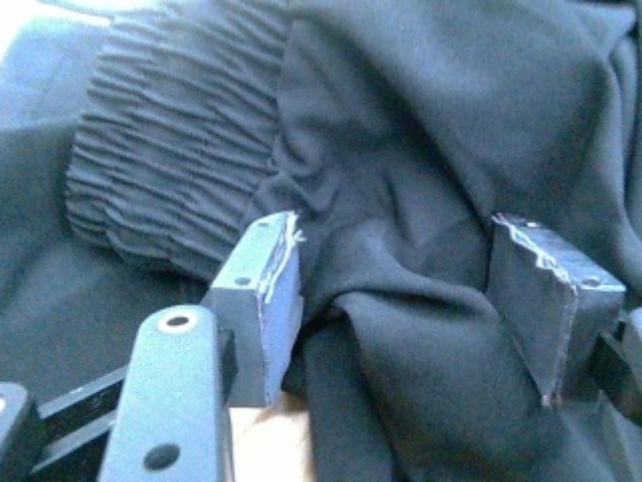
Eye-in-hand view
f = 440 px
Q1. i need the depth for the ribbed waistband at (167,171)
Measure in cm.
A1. It's about 13.4 cm away.

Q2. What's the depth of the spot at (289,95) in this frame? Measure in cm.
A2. The camera is 12.9 cm from the spot at (289,95).

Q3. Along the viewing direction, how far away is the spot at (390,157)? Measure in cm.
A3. 13.1 cm.

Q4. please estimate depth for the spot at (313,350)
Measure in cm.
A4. Looks like 11.7 cm.

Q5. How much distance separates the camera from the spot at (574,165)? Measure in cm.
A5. 11.2 cm from the camera.

